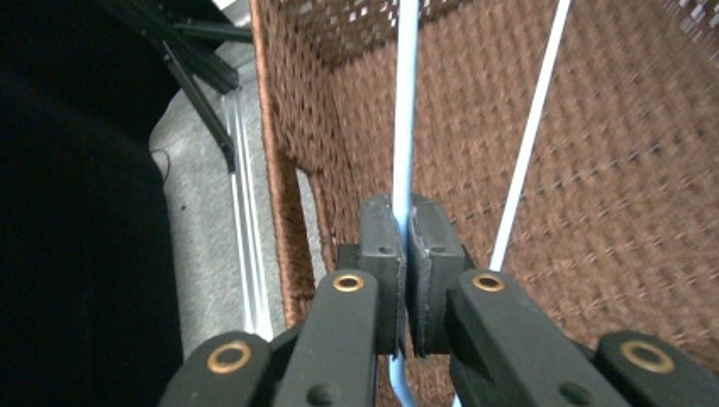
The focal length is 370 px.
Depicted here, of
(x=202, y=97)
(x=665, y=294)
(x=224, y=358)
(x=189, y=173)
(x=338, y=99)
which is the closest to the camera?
(x=224, y=358)

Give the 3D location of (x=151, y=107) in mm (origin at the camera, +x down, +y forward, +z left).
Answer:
(-329, 1251, 712)

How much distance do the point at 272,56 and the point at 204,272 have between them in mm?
1086

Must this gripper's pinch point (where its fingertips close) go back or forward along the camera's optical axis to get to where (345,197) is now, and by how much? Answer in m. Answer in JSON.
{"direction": "forward", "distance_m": 0.162}

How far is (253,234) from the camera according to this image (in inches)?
44.90

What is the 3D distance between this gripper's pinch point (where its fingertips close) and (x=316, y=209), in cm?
12.7

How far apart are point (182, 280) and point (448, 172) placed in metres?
1.163

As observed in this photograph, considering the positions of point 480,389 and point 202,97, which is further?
point 202,97

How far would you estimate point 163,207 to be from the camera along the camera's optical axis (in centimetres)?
126.9

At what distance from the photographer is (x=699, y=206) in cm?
21.1

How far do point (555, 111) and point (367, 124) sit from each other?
14.5 cm

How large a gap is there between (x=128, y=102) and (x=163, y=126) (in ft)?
0.939

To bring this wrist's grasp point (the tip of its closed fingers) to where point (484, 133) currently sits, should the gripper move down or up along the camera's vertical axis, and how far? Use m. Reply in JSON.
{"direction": "up", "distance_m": 0.060}

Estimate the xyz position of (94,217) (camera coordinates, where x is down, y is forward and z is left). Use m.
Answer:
(0.039, 0.998, 0.727)

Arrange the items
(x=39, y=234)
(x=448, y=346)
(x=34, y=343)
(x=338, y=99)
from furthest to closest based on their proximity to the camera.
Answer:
(x=39, y=234), (x=34, y=343), (x=338, y=99), (x=448, y=346)

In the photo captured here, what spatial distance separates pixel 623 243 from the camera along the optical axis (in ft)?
0.729

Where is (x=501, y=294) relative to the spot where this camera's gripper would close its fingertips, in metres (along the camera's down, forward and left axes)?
(0.009, -0.046, -0.017)

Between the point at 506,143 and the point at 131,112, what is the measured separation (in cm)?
129.1

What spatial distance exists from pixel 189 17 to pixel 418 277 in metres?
1.331

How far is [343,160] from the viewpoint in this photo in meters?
0.301

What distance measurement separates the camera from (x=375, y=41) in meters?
0.333

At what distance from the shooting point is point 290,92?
246mm

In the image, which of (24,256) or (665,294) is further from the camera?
(24,256)

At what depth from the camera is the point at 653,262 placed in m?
0.213

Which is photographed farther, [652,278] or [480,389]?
[652,278]

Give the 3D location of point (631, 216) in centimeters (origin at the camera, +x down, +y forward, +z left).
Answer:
(0.8, 22.4, -16.7)

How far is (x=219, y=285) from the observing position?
3.741ft
